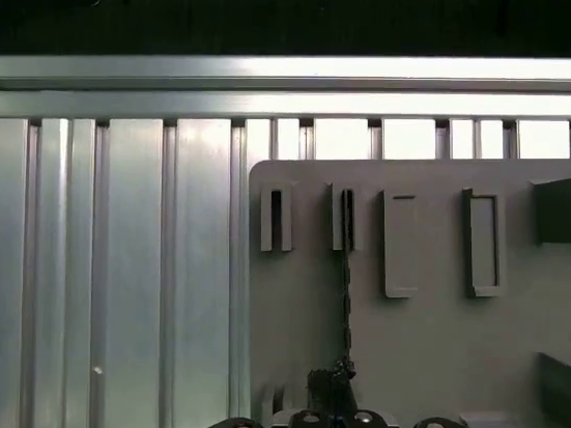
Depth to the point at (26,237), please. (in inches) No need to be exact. 9 inches
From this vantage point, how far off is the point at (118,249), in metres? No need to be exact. 0.24 metres
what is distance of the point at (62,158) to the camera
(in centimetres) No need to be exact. 24 centimetres
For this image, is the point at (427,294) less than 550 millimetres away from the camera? yes
